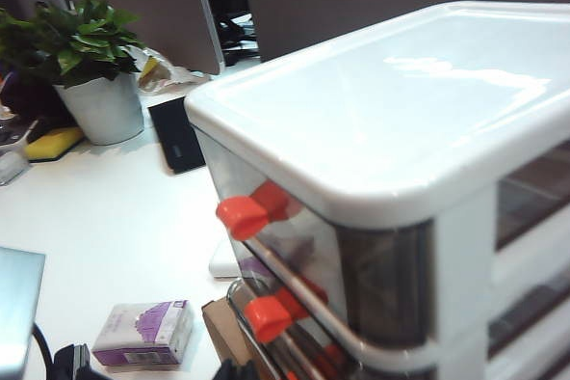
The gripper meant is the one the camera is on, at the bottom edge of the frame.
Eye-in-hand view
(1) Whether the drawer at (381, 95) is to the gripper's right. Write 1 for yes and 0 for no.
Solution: 1
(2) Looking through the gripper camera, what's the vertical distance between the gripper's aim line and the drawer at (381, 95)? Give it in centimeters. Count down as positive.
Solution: -3.9
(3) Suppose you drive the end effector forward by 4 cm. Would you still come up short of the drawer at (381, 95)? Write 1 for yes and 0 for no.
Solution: 1
